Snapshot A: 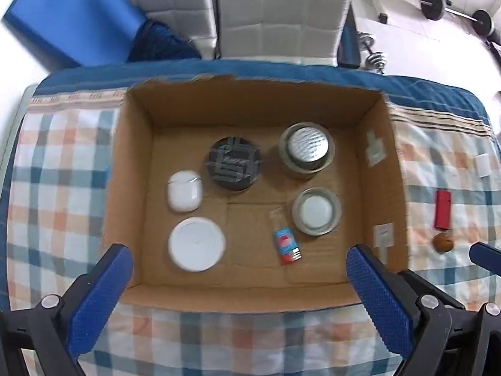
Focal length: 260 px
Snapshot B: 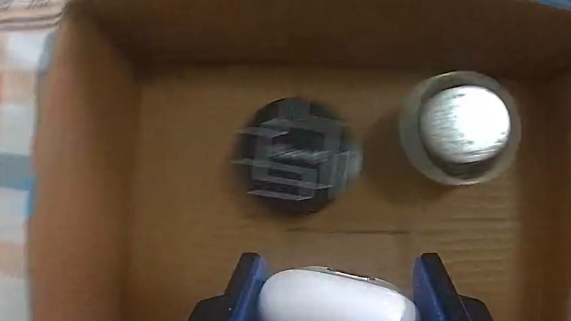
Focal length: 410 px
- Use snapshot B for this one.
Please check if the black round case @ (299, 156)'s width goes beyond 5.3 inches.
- No
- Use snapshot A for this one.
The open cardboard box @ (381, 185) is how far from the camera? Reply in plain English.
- The camera is separated from the open cardboard box @ (381, 185) by 12 inches.
